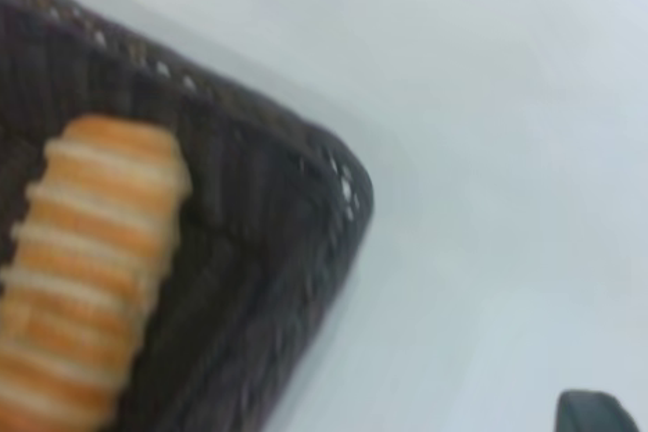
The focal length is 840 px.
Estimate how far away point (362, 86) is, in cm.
45.2
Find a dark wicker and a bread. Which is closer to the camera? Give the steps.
Dark wicker: pixel (7, 60), depth ≈ 36.5 cm
Bread: pixel (96, 238), depth ≈ 33.2 cm
Depths: 33.2 < 36.5
Answer: bread
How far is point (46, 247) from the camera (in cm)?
33.0
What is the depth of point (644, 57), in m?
0.475
